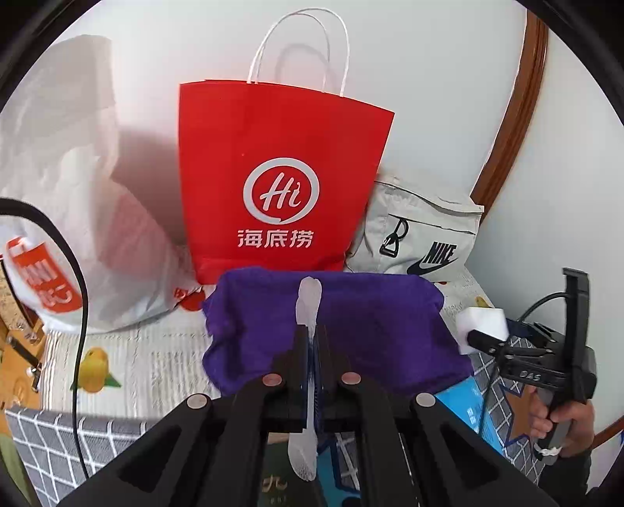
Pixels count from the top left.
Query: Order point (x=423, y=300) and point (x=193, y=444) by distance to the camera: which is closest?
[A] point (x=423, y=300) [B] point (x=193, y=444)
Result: [B] point (x=193, y=444)
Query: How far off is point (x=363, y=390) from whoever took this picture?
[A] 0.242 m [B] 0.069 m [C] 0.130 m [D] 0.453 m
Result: [B] 0.069 m
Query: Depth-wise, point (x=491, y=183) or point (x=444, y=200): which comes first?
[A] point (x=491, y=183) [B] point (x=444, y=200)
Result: [B] point (x=444, y=200)
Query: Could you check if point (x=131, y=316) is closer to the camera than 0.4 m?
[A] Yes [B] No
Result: [A] Yes
